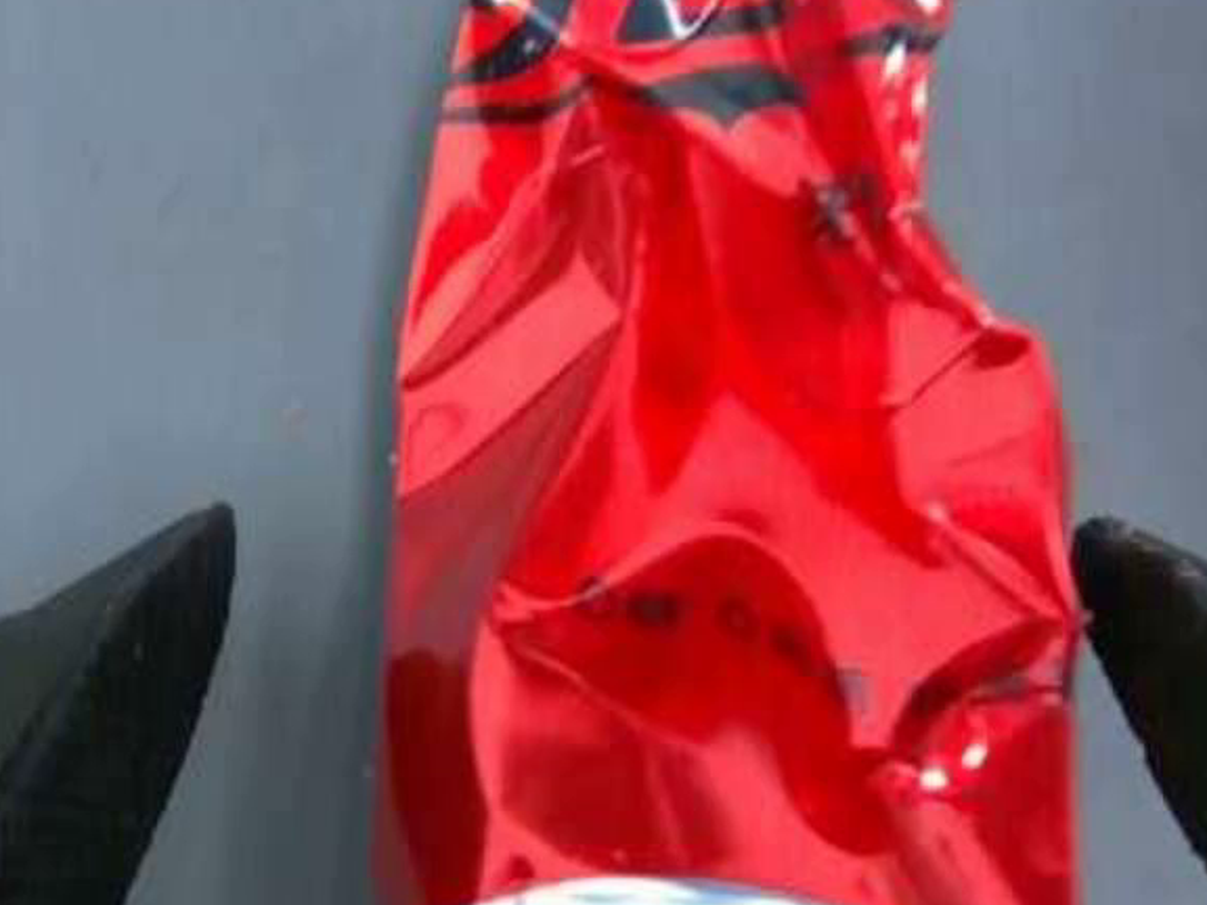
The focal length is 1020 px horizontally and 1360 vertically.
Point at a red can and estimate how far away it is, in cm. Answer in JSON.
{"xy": [730, 610], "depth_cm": 9.0}
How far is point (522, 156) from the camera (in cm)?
12.3
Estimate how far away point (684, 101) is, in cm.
11.4
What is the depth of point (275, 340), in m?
0.15
